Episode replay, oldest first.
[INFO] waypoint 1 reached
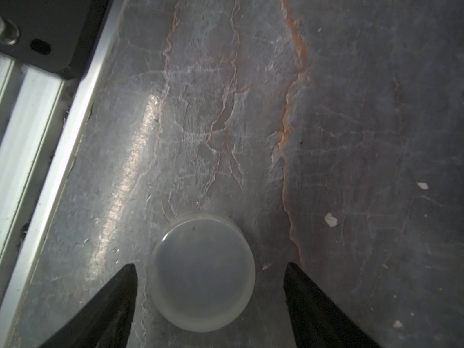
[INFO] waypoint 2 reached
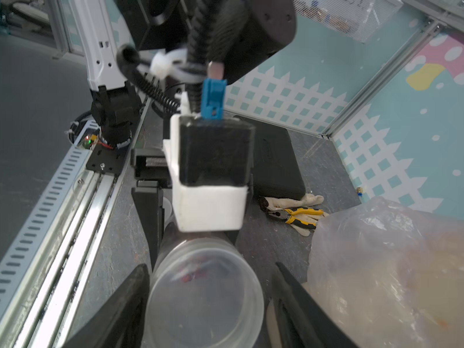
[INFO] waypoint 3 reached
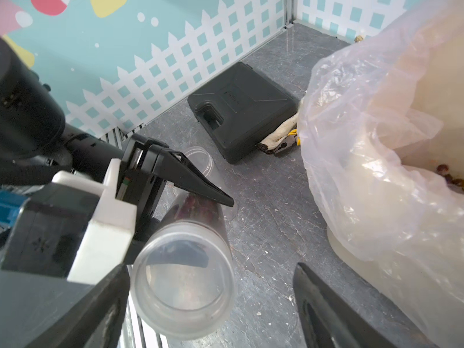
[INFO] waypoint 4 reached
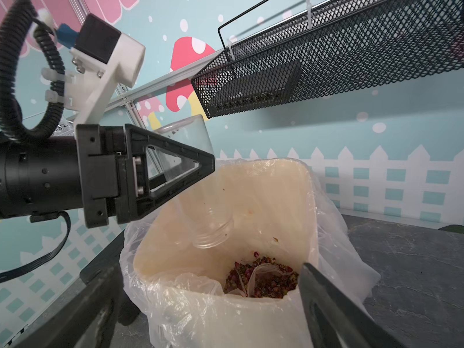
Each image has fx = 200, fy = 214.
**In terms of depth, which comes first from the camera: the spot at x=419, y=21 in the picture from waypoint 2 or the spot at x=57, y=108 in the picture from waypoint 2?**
The spot at x=57, y=108 in the picture from waypoint 2.

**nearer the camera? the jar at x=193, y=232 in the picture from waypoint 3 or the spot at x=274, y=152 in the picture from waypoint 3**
The jar at x=193, y=232 in the picture from waypoint 3.

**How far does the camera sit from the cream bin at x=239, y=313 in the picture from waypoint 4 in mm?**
About 152 millimetres.

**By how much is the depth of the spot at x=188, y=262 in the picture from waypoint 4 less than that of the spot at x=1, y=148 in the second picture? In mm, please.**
54 millimetres.

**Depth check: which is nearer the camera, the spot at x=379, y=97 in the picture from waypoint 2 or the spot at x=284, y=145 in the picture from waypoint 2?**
The spot at x=284, y=145 in the picture from waypoint 2.

